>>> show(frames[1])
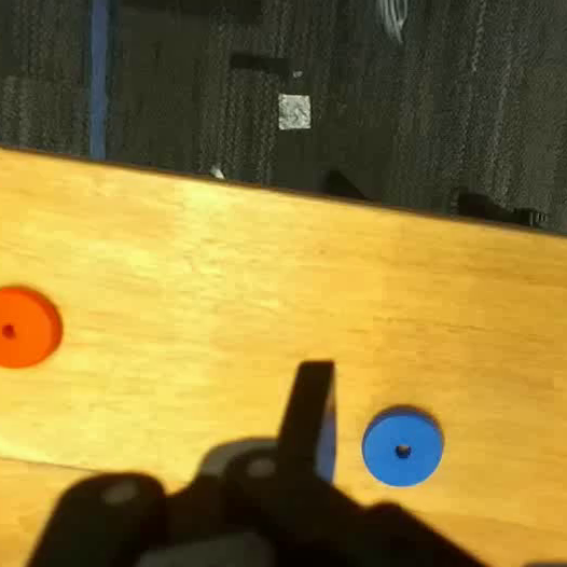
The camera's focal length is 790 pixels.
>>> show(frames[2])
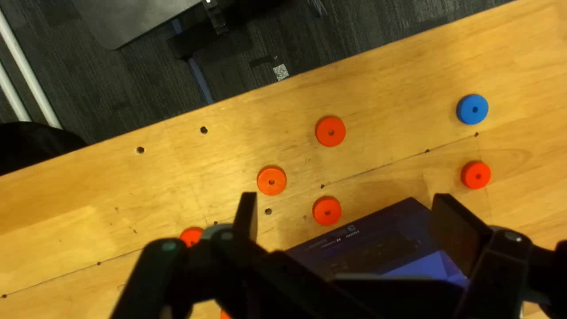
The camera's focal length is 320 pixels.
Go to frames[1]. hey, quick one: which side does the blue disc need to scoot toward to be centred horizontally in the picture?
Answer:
Left
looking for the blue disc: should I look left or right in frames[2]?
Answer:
Right
